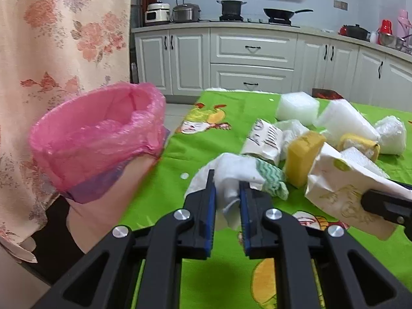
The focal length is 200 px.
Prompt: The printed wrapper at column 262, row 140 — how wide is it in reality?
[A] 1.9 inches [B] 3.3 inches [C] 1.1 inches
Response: A

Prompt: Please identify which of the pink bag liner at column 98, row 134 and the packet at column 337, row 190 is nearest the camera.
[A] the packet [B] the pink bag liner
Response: A

